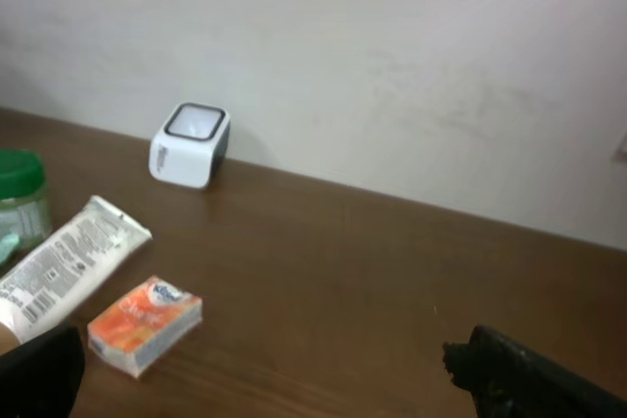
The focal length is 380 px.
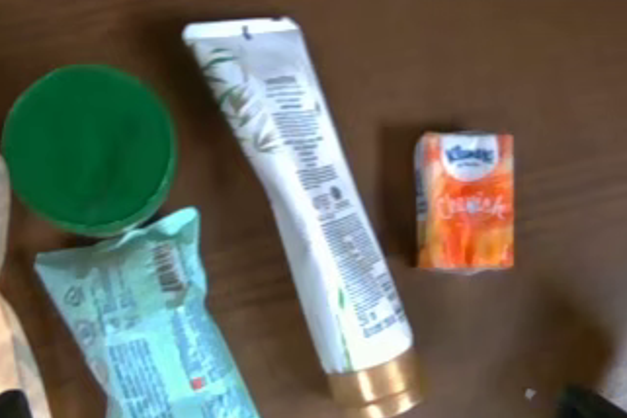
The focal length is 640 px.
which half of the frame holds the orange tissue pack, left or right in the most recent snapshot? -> Right
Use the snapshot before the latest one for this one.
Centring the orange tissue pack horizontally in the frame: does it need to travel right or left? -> Right
